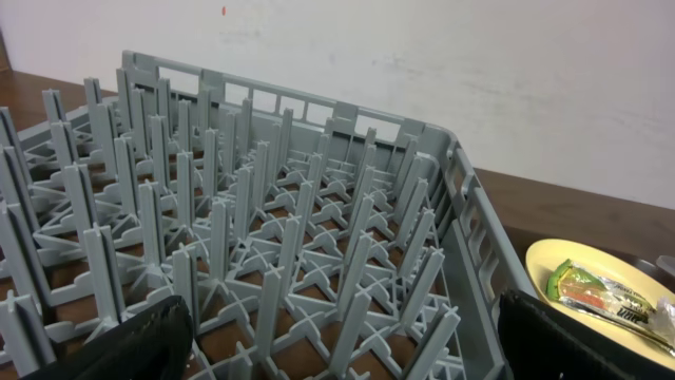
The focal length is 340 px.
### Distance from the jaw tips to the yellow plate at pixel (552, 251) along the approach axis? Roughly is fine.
27 cm

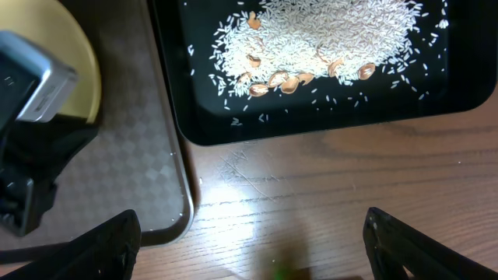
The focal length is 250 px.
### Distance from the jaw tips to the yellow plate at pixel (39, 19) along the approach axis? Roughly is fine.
21 cm

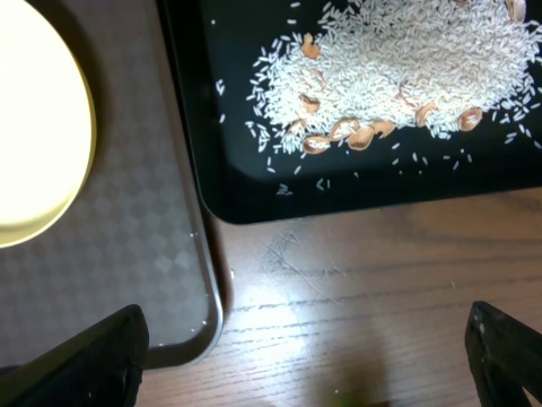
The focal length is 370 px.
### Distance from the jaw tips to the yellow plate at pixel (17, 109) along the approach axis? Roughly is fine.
20 cm

